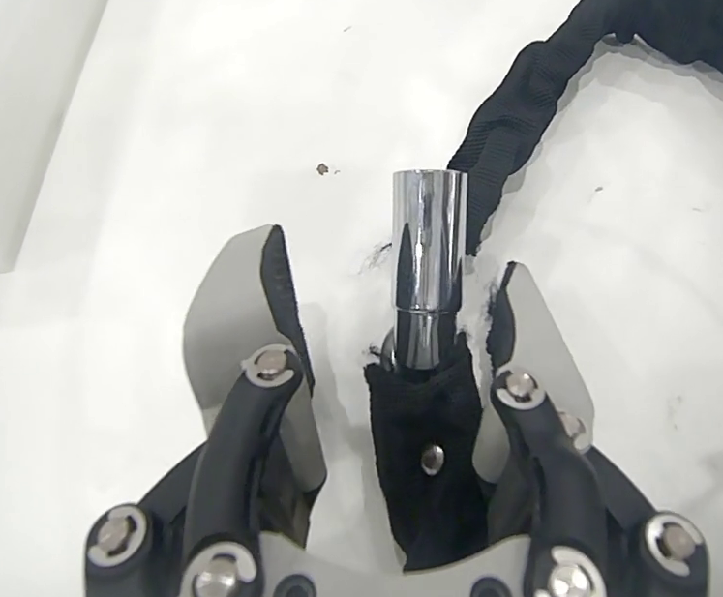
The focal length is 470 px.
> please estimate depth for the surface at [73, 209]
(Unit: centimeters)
I'd estimate 18.7cm.
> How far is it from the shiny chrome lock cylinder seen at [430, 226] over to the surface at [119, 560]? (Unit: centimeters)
Around 8.3cm, point to point.
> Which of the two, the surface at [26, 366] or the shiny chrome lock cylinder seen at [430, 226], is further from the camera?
The surface at [26, 366], it's more distant.
